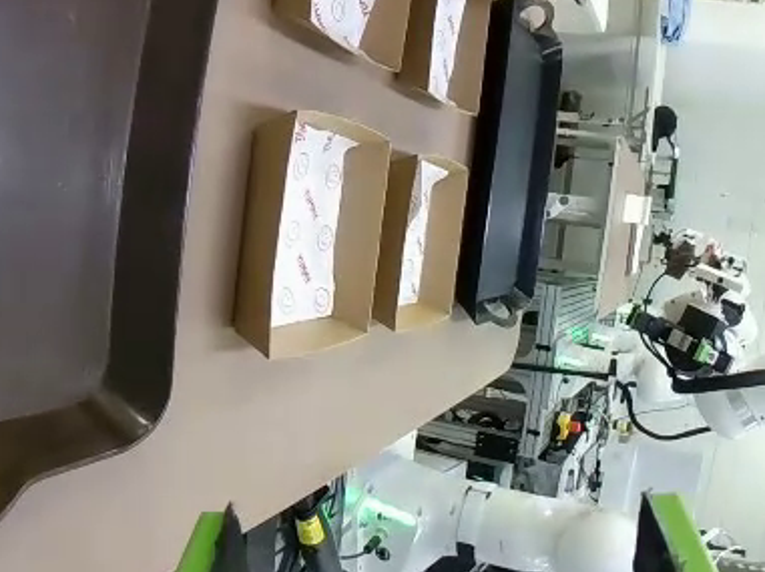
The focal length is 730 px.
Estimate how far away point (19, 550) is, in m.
0.27
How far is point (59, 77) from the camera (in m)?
0.26
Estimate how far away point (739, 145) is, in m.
4.69
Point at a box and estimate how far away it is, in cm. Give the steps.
Pixel: (356, 239)
Endpoints: (298, 357), (324, 115)
Span in the image = √((324 - 298)² + (357 - 115)²) = 243 px
Physical span ≈ 15.7 cm
Distance from the camera = focal length · physical span / span in the image = 730 · 15.7 / 243 = 47.2 cm
